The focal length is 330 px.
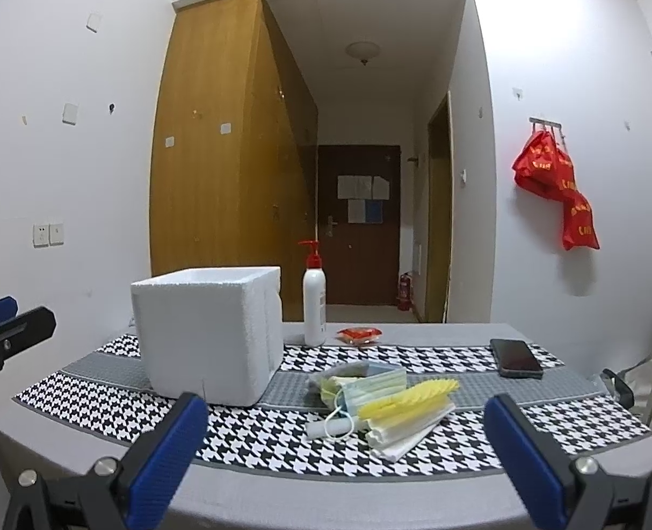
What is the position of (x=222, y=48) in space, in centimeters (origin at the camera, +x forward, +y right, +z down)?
(158.3, -62.9, -130.4)

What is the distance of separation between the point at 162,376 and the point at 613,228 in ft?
6.772

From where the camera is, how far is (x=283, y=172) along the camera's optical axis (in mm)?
2518

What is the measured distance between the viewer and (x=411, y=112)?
387.6 cm

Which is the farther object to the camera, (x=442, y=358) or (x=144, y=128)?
(x=144, y=128)

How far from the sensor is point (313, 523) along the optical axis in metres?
0.199

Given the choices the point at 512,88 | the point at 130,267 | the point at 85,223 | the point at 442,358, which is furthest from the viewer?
the point at 130,267

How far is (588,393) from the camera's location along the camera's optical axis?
348mm

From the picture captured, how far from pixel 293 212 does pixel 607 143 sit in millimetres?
2510

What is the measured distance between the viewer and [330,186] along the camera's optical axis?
13.552 feet

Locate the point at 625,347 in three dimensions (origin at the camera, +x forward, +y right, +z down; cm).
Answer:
(134.0, 183.0, 44.5)

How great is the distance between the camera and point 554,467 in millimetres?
56

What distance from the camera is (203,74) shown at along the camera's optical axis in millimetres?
1611

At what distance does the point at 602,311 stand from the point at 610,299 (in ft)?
0.296

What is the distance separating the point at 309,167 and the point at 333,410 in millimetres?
3495

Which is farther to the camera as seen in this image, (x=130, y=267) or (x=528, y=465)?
(x=130, y=267)

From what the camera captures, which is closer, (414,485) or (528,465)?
(528,465)

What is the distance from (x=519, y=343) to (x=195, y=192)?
166.8 centimetres

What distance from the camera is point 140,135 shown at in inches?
61.50

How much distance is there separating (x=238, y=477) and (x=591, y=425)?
41.6 cm

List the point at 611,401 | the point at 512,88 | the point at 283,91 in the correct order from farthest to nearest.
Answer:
the point at 283,91 > the point at 512,88 > the point at 611,401

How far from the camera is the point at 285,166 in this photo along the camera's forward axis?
255.7cm

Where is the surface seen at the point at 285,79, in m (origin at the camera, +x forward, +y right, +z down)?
(2.380, -0.347, -1.526)
